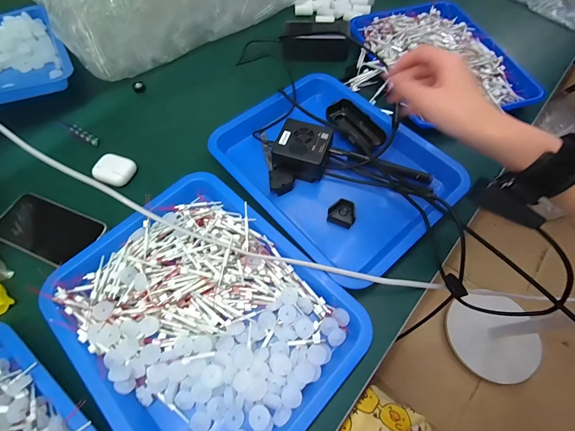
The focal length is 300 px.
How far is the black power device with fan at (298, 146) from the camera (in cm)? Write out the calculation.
Edges: (310, 123), (295, 178)
Physical span ~ 8.6 cm
Span in pixels = sqrt((310 - 295)**2 + (178 - 123)**2) = 57 px
Depth = focal length * physical span / span in pixels = 300 * 8.6 / 57 = 45.3 cm
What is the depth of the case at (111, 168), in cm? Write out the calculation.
Edges: (95, 163), (133, 176)
Physical span ~ 6.3 cm
Span in pixels = sqrt((133 - 95)**2 + (176 - 163)**2) = 40 px
Depth = focal length * physical span / span in pixels = 300 * 6.3 / 40 = 47.2 cm
